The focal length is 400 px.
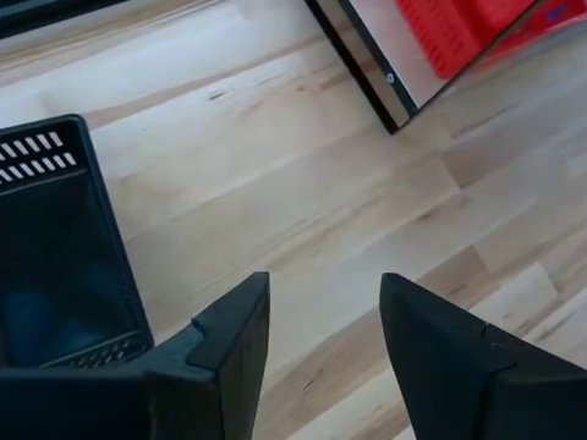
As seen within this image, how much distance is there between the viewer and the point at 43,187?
0.931 ft

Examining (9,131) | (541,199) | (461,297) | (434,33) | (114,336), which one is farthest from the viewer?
(541,199)

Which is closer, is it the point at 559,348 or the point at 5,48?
the point at 5,48

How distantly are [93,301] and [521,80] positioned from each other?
439 millimetres

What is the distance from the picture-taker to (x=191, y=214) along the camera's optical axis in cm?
30.2

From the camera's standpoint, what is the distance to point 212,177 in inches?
12.29

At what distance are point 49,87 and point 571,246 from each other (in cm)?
46.8

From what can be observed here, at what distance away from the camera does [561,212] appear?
0.371 m

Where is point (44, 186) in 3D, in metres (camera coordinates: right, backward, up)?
(-0.179, -0.284, 0.024)

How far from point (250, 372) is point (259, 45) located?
327mm

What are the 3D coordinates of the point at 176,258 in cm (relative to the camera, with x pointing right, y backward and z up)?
(-8.6, -29.3, -2.8)

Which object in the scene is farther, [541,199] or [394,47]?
[541,199]

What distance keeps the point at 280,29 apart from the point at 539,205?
29.0cm

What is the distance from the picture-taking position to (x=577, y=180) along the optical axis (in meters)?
0.384

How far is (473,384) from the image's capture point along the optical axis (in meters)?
0.063

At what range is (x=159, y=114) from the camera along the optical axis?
0.316 meters

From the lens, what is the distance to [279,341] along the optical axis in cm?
29.4
